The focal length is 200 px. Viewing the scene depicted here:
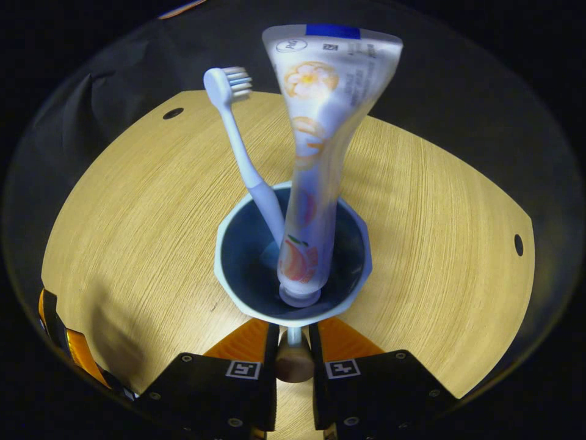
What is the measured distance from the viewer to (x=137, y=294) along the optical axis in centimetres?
19.0

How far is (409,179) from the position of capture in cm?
26.6

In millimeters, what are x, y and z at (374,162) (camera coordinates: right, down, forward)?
(128, -102, 277)

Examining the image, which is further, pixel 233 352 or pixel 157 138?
pixel 157 138

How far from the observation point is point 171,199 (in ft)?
0.832

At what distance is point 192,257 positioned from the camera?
21.6cm

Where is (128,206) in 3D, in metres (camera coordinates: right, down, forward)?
(-0.286, -0.030, 0.249)

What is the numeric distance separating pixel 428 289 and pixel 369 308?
91 mm

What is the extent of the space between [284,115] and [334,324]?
15.00 inches

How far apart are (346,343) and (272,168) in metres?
0.253

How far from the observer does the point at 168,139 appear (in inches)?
12.38

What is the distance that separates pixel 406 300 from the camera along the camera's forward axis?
0.191 meters

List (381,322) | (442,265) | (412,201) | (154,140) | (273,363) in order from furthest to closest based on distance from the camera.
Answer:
(154,140), (412,201), (442,265), (381,322), (273,363)

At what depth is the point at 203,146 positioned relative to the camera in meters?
0.300

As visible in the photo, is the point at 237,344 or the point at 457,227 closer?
the point at 237,344

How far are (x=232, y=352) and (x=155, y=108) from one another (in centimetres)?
68.8

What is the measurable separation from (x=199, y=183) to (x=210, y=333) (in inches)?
9.19

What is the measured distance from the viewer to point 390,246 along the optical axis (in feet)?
0.724

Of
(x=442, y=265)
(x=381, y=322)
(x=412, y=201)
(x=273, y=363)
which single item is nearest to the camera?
(x=273, y=363)

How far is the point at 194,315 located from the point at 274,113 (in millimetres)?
401

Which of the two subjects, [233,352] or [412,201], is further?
[412,201]

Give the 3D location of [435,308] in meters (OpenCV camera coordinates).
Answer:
(0.192, 0.132, 0.183)

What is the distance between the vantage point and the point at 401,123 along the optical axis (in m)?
0.306
